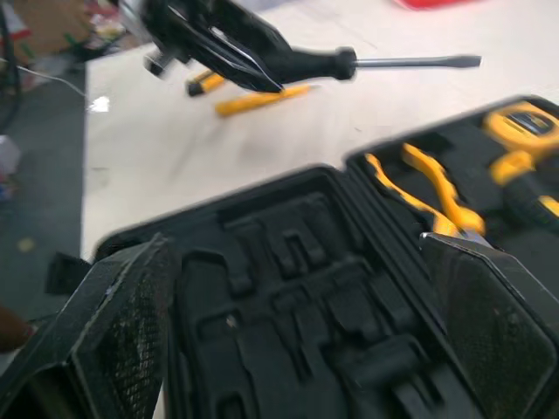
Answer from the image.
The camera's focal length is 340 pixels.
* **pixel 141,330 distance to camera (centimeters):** 7
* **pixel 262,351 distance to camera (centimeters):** 19
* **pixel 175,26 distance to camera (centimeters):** 22
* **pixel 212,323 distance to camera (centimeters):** 21
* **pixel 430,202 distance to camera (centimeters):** 23
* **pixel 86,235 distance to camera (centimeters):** 30
